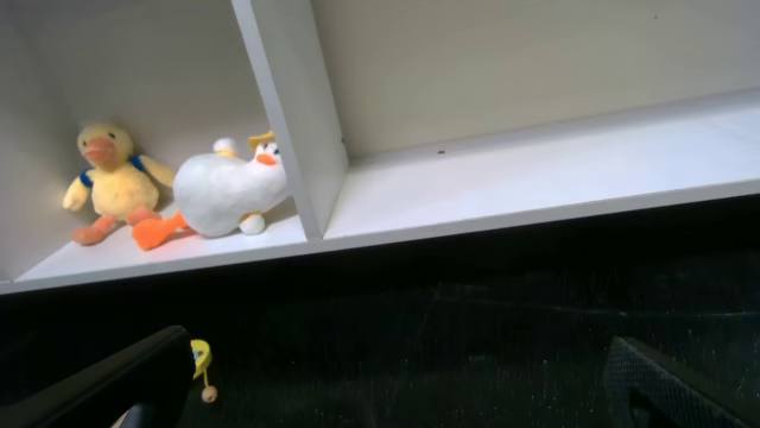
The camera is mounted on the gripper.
**Where would you grab the yellow duck, its right or left side, to pull it in toward the middle of the image?**
right

**If I widen the canvas only on the side where the white duck plush lies relative to the gripper, do I extend the right or left edge?**
left

**If you swept your gaze across the photo from one side edge to the other, which edge, left or right, should you start from to reach the white duck plush as late as possible?**
right

**If I pad the canvas so the yellow duck ends up centred, which side needs no padding, right or left?**
right

